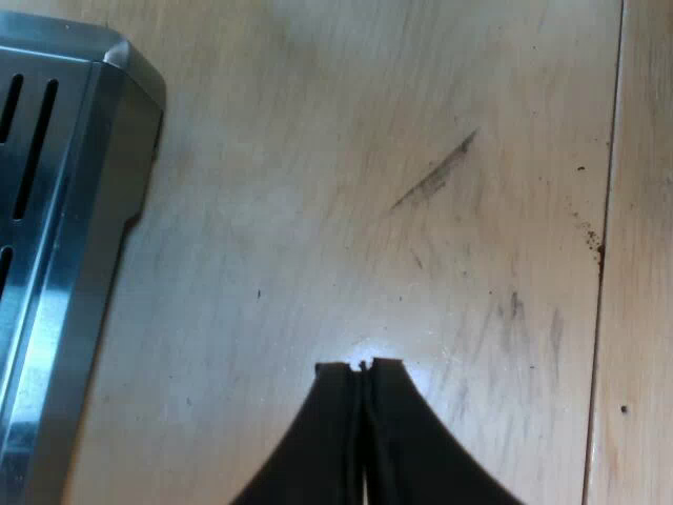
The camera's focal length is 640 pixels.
camera range to the wooden table at (400, 189) (meters): 0.344
the wooden table at (400, 189) to the surface at (379, 180) dist (meters): 0.012
estimated 3D distance, the surface at (442, 18) to the surface at (604, 365) (meters): 0.212
the surface at (102, 462) z-depth (meters): 0.303
farther of the surface at (442, 18) and the surface at (57, 385): surface at (442, 18)
camera-to-surface at (175, 228) distance (meters): 0.331
estimated depth of the surface at (266, 172) (meters): 0.342
the surface at (379, 180) depth (from camera) (meters): 0.345
